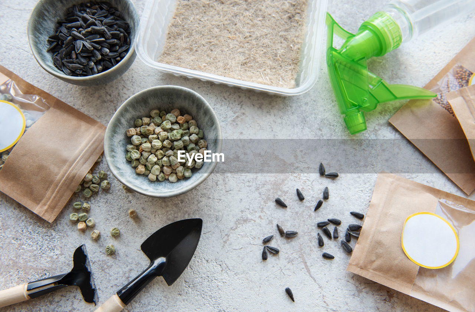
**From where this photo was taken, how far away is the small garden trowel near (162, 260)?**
Approx. 0.299m.

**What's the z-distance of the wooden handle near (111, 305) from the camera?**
Approx. 0.280m.

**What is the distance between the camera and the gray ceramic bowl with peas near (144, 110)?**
Approx. 0.299m.

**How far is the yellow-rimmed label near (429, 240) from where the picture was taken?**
Approx. 0.301m.

